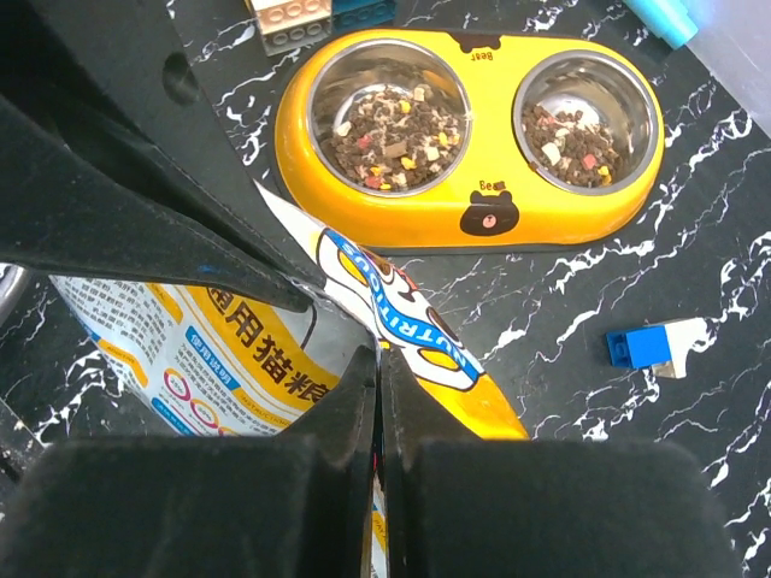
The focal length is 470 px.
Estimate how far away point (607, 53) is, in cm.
42.2
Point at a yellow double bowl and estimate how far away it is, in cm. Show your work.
Location: (494, 199)
Edges: (275, 140), (663, 140)
Size in pixels = 663 - 275 = 388 px
Actual size ≈ 34.7 cm
Distance = focal length * actual size / size in pixels = 470 * 34.7 / 388 = 42.0 cm
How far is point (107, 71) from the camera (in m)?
0.069
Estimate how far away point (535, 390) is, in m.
0.433
